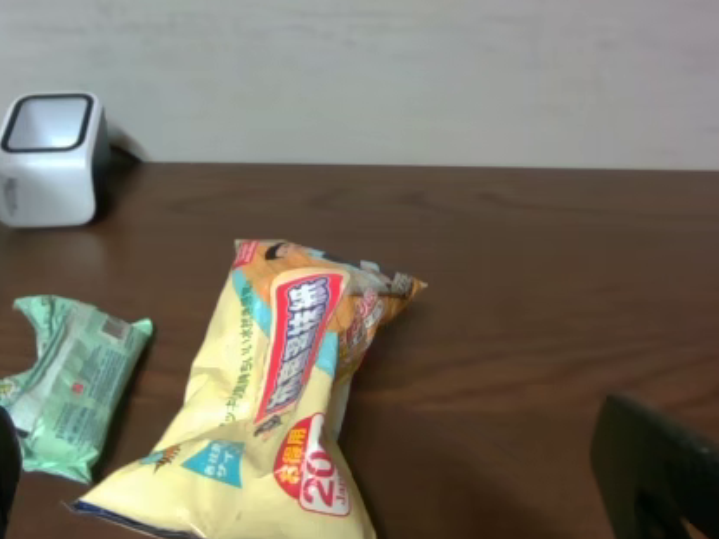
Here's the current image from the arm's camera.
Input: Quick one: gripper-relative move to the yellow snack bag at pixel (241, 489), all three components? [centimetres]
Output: 2.2 cm to the left / 10.3 cm down / 8.7 cm forward
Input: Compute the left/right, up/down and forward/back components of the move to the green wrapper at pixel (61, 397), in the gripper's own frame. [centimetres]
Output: 11.7 cm to the left / 10.9 cm down / 14.8 cm forward
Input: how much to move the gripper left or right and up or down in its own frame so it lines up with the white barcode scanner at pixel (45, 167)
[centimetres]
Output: 20.4 cm to the left / 5.5 cm down
